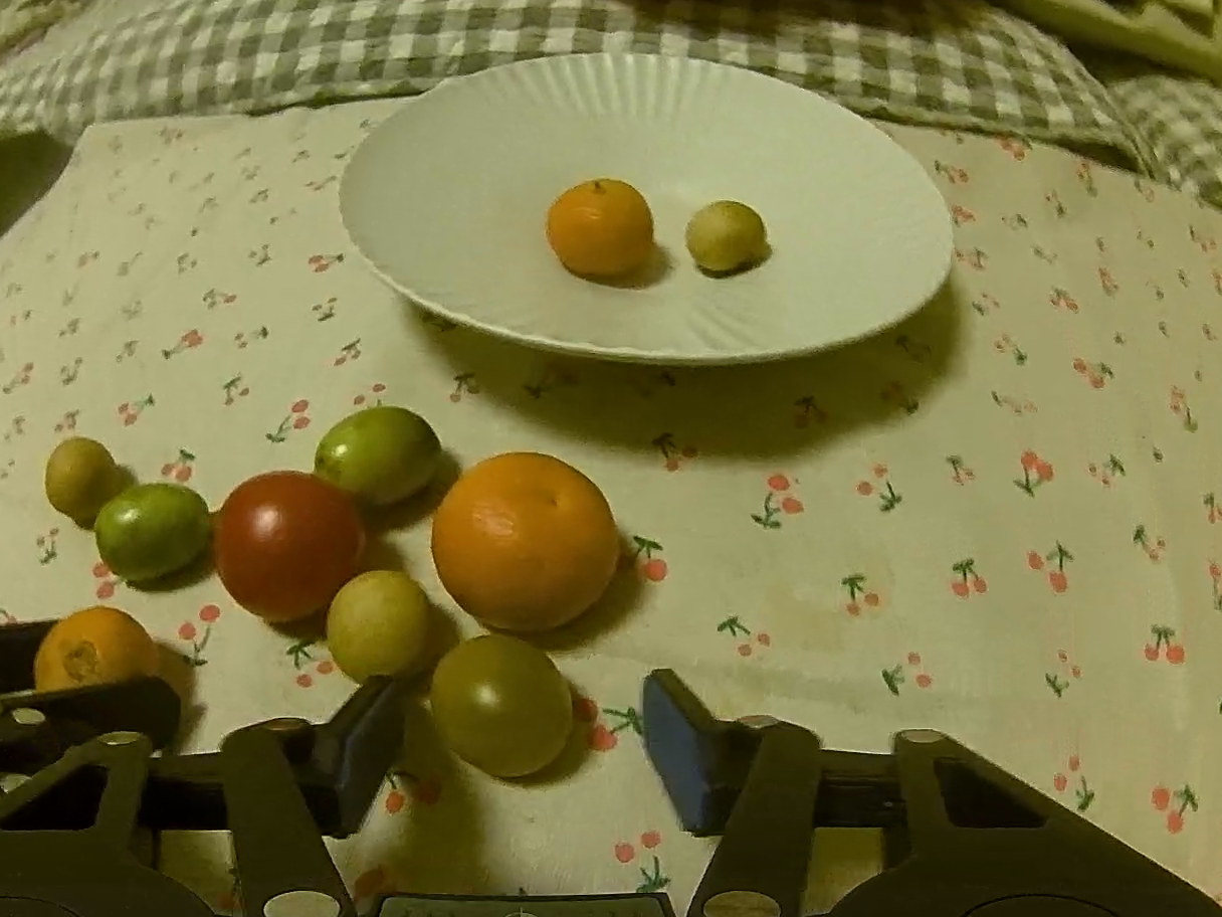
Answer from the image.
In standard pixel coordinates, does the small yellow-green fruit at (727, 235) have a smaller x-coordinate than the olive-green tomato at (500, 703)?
no

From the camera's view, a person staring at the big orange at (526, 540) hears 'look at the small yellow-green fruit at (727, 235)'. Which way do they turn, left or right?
right

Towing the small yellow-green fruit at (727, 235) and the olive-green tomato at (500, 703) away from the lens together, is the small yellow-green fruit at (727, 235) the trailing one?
no

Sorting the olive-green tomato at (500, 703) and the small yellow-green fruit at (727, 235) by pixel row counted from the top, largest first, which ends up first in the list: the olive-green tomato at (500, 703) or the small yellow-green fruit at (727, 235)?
the olive-green tomato

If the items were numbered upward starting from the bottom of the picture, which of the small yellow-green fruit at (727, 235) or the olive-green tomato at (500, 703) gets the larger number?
the small yellow-green fruit

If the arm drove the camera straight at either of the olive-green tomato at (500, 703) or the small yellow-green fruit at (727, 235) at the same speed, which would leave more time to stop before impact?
the small yellow-green fruit

